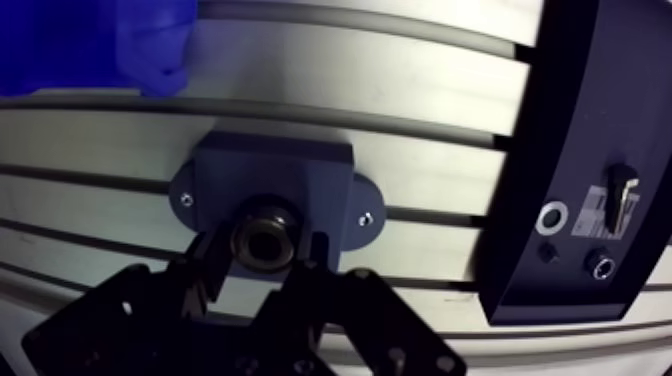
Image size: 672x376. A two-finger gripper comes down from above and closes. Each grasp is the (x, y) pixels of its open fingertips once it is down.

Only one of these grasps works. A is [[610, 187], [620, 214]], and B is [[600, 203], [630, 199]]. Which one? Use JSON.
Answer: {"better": "B", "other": "too_narrow"}

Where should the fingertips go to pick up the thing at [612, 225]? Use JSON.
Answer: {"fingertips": [[597, 204], [633, 195]]}

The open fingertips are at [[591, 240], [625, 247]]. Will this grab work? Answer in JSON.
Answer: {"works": false, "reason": "slips"}

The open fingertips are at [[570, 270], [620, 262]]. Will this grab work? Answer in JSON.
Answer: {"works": true}

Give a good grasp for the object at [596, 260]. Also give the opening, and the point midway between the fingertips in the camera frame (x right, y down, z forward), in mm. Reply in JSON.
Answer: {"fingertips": [[585, 278], [611, 243]], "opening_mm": 31, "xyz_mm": [185, 44, 216]}

